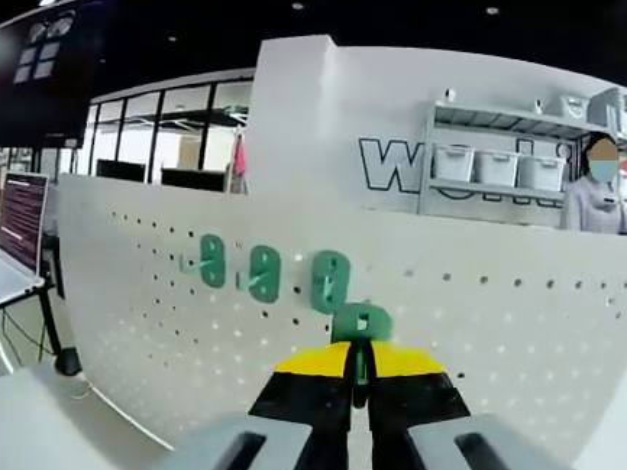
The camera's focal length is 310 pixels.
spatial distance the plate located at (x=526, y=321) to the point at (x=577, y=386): 0.10 meters
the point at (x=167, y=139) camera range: 4.09 meters
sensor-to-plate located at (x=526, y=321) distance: 0.17 meters
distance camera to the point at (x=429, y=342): 0.20 meters
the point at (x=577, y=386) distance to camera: 0.16 meters
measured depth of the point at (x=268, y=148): 2.74 meters
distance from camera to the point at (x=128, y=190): 0.28 meters
